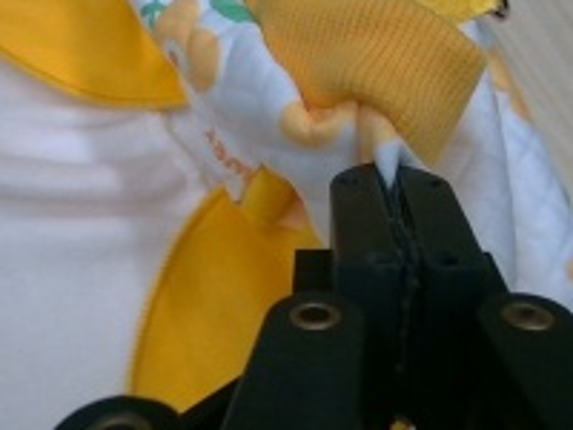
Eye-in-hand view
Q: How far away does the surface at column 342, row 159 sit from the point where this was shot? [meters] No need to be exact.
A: 0.10 meters.
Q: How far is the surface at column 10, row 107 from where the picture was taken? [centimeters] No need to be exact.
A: 19 centimeters.
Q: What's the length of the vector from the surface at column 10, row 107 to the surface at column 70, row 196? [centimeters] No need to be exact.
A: 3 centimeters.
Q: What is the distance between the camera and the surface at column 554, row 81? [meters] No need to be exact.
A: 0.20 meters.
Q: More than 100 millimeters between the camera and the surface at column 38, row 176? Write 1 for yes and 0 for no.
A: 1
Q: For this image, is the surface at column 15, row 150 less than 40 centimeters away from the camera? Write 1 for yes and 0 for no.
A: 1
